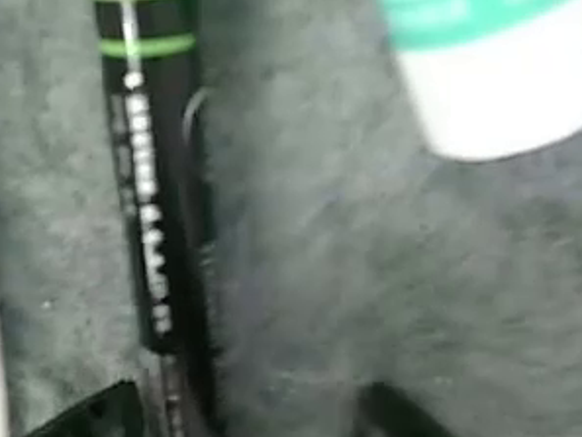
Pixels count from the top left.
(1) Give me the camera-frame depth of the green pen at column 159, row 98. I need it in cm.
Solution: 8.7 cm.
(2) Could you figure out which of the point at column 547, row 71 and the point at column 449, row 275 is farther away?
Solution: The point at column 449, row 275.
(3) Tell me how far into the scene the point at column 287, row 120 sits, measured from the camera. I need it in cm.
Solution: 10.2 cm.
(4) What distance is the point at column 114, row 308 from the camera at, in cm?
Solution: 11.2 cm.
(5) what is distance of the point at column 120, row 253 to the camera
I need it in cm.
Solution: 10.9 cm.
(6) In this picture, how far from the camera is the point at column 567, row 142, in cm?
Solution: 10.3 cm.
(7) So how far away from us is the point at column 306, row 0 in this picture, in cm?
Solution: 9.6 cm.
